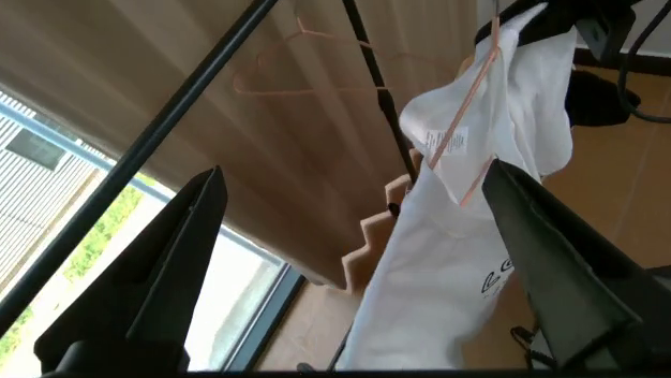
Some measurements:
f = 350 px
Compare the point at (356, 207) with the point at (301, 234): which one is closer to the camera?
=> the point at (301, 234)
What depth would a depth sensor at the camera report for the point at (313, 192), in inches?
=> 43.6 inches
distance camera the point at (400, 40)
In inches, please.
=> 43.5 inches
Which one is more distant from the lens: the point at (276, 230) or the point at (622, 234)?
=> the point at (622, 234)
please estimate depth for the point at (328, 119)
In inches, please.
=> 40.5 inches
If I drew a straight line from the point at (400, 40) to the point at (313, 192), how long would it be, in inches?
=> 22.0 inches
